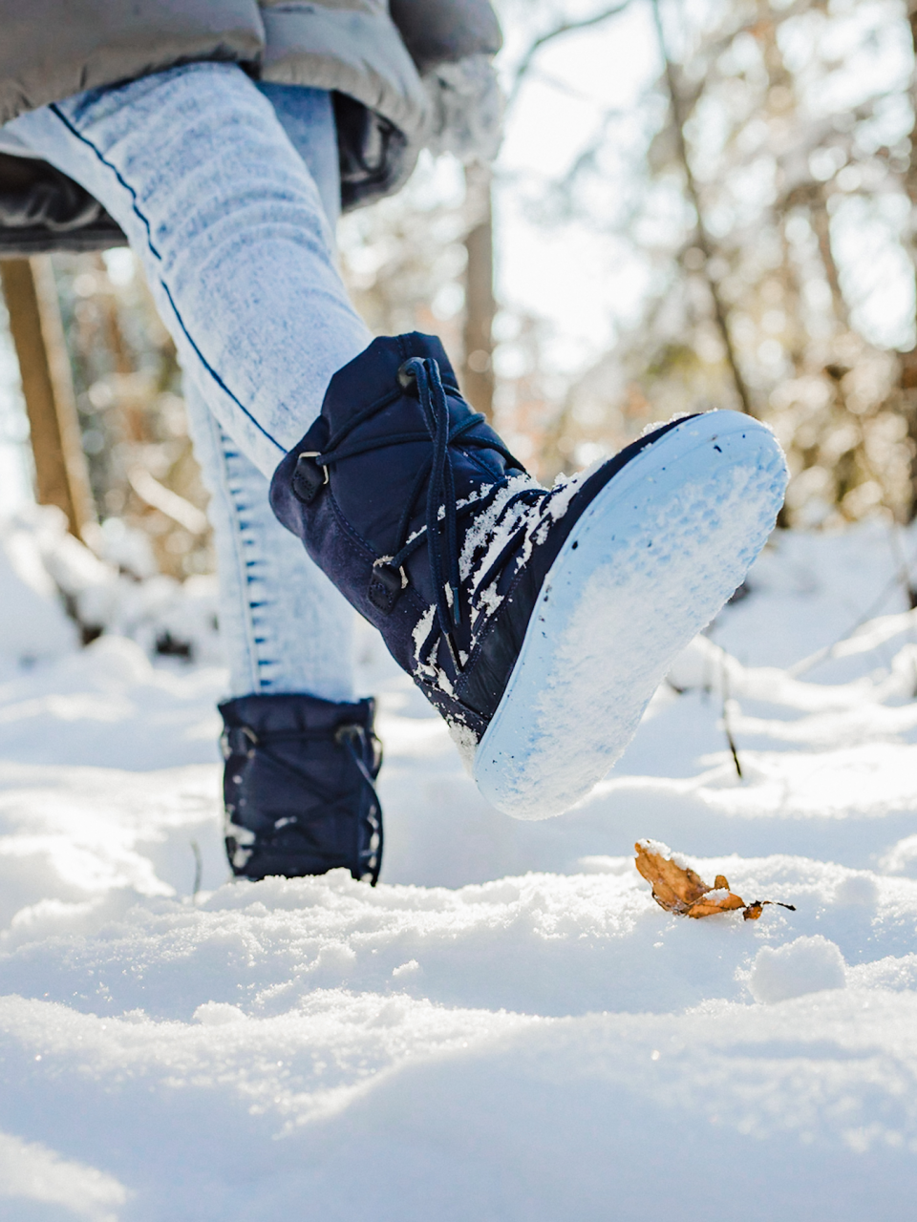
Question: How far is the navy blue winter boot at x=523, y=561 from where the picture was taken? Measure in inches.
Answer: 28.7 inches

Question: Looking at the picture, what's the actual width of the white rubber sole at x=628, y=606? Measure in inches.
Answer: 3.3 inches

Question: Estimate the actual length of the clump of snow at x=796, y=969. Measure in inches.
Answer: 2.0 inches

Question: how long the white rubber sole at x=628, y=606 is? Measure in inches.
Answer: 9.8 inches

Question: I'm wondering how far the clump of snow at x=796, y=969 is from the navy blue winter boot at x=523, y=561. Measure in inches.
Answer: 10.2 inches

